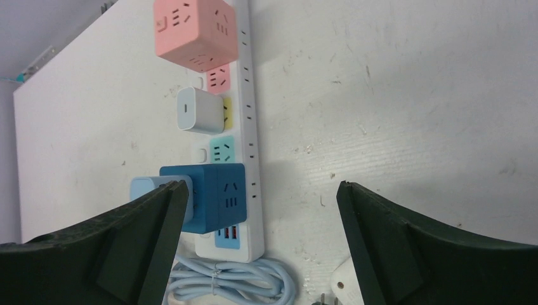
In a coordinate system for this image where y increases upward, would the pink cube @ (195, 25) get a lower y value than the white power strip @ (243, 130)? no
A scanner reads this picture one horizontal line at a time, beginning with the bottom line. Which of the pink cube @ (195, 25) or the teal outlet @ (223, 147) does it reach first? the teal outlet
